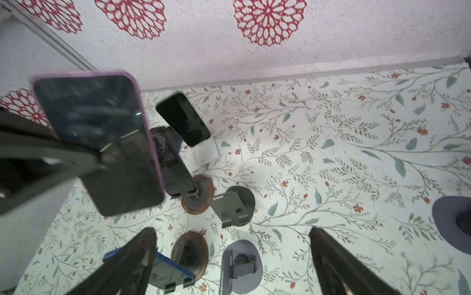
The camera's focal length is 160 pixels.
How far do I shift left or right to line up with the phone at [89, 102]? Report lengths in mm. 115mm to the left to line up with the phone at [89, 102].
For alignment with the phone at [89, 102], how much vertical motion in the tool frame does the gripper need? Report lengths in mm. Looks like 55mm up.
Is the grey stand at [233, 205] beyond where the jaws end up after a 400mm advance along their pointing direction? Reply YES or NO. NO
